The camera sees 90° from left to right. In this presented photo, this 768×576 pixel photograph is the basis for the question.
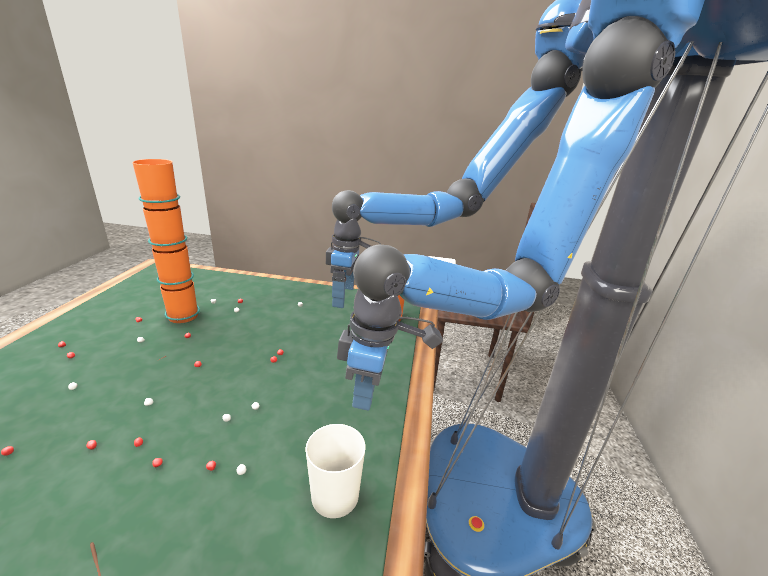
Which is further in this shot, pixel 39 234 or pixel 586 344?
pixel 39 234

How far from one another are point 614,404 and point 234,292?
2040 mm

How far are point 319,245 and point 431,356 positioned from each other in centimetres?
169.2

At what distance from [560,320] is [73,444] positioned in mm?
2882

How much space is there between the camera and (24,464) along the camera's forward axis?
2.466 ft

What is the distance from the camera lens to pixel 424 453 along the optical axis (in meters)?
0.846

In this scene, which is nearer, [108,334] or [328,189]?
[108,334]

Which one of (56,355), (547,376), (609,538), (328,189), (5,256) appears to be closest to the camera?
(56,355)

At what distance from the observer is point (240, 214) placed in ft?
8.712

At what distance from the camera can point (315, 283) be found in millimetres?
1529

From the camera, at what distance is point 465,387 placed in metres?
2.156

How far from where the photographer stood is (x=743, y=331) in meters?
1.365

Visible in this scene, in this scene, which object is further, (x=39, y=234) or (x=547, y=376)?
(x=39, y=234)

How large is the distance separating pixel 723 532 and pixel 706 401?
444 mm

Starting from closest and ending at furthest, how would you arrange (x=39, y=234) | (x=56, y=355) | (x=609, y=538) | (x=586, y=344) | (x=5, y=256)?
(x=586, y=344) → (x=56, y=355) → (x=609, y=538) → (x=5, y=256) → (x=39, y=234)

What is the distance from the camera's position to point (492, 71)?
2.062 meters

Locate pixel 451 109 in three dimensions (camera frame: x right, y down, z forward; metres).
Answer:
(0.381, -1.007, 2.172)

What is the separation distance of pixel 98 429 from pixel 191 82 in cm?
221.2

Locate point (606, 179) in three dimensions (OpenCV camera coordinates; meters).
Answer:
(0.344, -0.168, 0.594)

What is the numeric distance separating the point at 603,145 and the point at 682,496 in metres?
1.693

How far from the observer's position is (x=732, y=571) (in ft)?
4.221

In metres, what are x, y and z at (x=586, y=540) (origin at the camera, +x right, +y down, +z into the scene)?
(0.627, 0.781, 1.191)

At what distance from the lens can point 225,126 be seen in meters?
2.407
